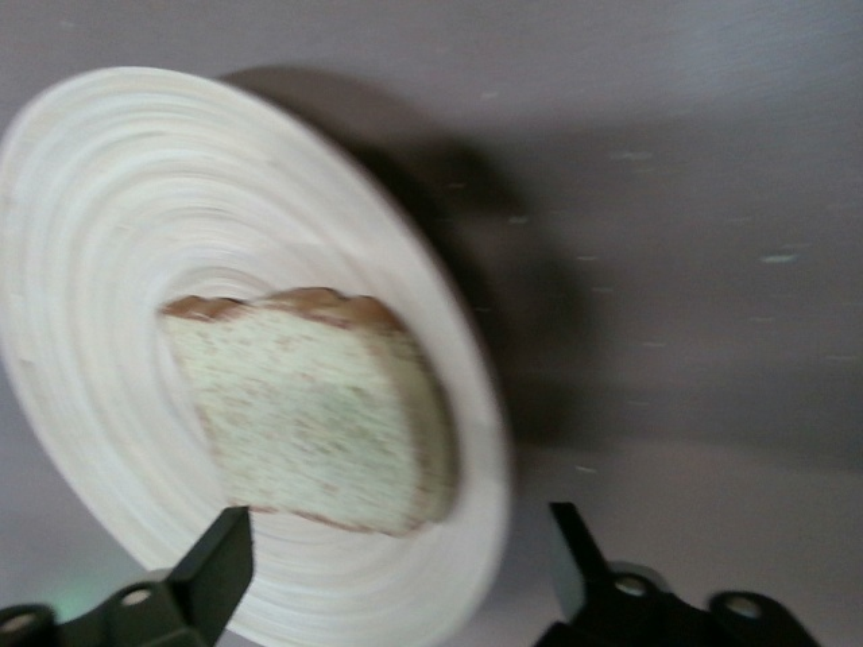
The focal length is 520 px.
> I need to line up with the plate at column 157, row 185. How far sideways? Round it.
Probably 11 centimetres to the left.
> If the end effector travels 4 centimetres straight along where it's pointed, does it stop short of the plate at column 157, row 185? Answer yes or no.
yes
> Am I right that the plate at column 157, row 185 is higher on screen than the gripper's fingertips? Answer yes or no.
Yes.
